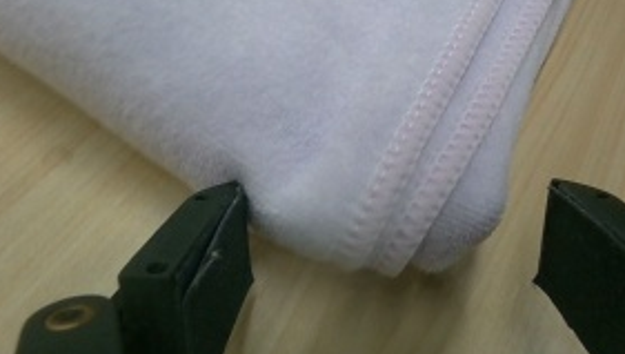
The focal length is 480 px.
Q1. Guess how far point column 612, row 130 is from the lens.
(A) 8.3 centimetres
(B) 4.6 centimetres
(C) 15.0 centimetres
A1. C

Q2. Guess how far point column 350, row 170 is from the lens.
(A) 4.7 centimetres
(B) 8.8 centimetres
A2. B

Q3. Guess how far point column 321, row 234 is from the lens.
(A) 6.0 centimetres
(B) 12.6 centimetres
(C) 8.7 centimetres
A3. C

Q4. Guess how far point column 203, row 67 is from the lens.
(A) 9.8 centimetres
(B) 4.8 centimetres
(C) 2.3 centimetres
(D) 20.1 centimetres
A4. A

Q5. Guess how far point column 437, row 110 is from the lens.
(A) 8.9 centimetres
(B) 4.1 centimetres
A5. A

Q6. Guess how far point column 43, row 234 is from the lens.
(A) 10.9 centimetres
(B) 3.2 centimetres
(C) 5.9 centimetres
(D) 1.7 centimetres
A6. A

